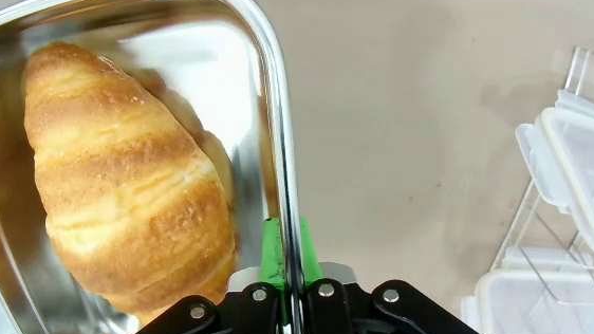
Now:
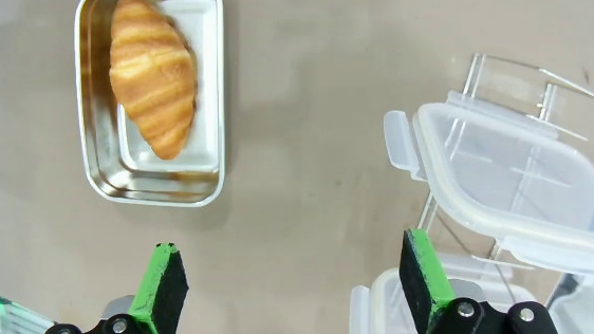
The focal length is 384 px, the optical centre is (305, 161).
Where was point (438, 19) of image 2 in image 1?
[544, 8]
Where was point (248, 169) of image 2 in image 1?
[343, 177]
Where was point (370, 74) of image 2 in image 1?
[477, 69]
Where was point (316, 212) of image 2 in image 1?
[414, 217]
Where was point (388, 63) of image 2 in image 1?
[495, 57]
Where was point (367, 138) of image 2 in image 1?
[471, 139]
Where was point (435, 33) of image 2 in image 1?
[542, 23]
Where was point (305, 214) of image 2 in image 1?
[403, 219]
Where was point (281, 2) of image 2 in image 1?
out of view
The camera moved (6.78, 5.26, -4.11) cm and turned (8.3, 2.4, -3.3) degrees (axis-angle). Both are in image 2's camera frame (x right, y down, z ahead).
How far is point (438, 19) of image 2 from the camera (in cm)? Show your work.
Match in image 1: (544, 8)
Lens distortion: too large to triangulate
Depth by eye: about 31.2 cm
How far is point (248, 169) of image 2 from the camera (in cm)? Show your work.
Match in image 1: (343, 177)
Lens distortion: small
Corrected for the turn = (343, 177) rotated by (-8.3, -2.4, 3.3) degrees = (325, 235)
Shift in x = 325 - 248 = 77 px
Pixels from centre = 325 - 305 = 20 px
Depth = (focal length * move right - pixels from centre * move ahead) / shift = (384 * 6.78 - 20 * (-4.11)) / 77 = (2603.52 - (-82.2)) / 77 = 2685.72 / 77 = 34.9 cm
